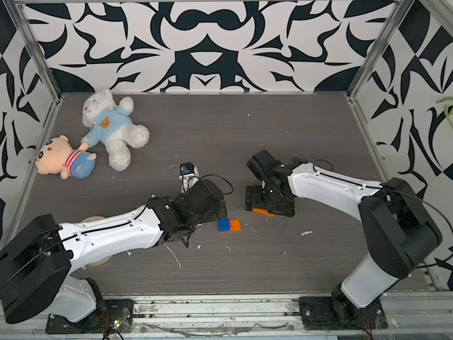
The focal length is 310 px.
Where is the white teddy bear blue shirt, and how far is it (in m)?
(117, 132), 1.016 m
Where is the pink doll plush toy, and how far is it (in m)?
(79, 163), 0.937 m
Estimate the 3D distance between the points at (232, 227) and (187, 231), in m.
0.31
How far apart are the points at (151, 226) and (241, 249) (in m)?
0.41
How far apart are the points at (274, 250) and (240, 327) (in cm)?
20.9
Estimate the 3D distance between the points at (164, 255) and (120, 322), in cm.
18.4
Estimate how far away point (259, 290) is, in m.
0.79
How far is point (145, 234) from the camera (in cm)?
53.8
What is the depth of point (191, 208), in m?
0.63
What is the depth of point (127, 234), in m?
0.52
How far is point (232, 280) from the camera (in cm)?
81.0
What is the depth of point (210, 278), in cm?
81.8
